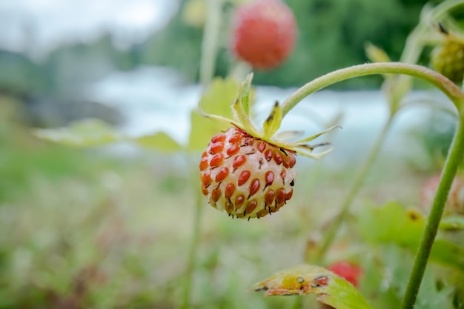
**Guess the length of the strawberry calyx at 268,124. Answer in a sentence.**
From one end to the other, the strawberry calyx at 268,124 is roughly 1.9 cm.

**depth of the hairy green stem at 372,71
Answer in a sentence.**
Along the camera's viewing axis, the hairy green stem at 372,71 is 10.1 cm out.

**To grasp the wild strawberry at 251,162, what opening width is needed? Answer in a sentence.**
A grasp on the wild strawberry at 251,162 requires a jaw opening of about 1.3 cm.

